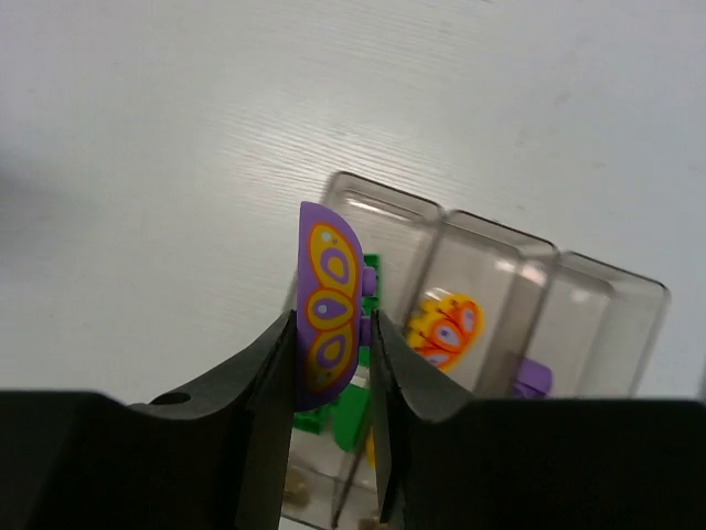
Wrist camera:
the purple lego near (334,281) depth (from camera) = 5.0 inches
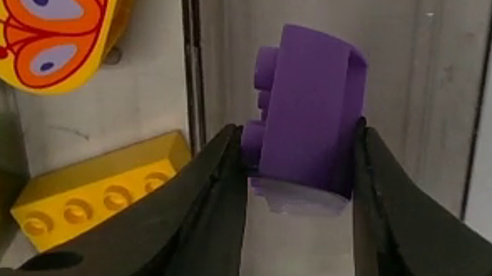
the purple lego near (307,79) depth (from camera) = 5.4 inches
